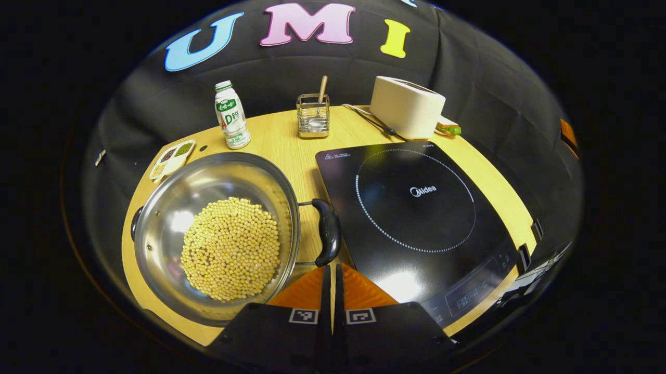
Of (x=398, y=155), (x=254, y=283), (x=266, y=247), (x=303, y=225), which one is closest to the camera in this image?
(x=254, y=283)

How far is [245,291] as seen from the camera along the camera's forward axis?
0.478 ft

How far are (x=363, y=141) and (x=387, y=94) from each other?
19.1 centimetres

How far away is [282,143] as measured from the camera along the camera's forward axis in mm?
378

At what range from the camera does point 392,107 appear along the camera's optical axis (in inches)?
15.26

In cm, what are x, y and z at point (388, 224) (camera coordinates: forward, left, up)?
(17.6, -6.2, -4.3)

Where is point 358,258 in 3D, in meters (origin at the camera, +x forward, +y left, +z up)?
(0.150, -0.025, -0.076)

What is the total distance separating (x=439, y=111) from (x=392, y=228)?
1.218ft

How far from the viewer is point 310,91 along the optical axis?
1.883 feet

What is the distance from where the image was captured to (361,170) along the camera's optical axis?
0.770 ft

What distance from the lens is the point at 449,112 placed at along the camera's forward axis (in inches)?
30.64

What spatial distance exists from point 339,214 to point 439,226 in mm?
127

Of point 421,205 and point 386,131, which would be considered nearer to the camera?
point 421,205

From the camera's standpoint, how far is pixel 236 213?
219 millimetres

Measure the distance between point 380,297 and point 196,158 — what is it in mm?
508

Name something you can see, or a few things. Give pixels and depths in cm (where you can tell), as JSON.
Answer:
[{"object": "green label", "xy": [227, 105], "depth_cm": 26.1}, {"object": "round stainless-steel pot", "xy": [171, 218]}, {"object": "wooden-handled utensil", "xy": [323, 86], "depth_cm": 36.2}, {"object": "cream toaster", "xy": [407, 106], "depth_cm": 33.4}, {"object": "flat black induction cooktop", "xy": [416, 208], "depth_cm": 19.0}, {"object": "light wooden table", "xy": [276, 140], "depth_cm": 38.7}]

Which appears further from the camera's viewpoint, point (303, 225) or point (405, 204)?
point (303, 225)

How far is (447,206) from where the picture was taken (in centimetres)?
19.0
